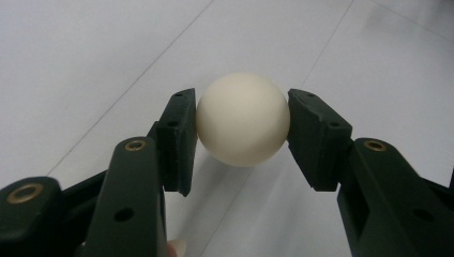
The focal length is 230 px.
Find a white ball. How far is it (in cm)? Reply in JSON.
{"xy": [243, 112], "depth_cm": 9.3}
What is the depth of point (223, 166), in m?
0.136
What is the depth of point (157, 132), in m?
0.082
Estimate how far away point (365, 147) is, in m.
0.076
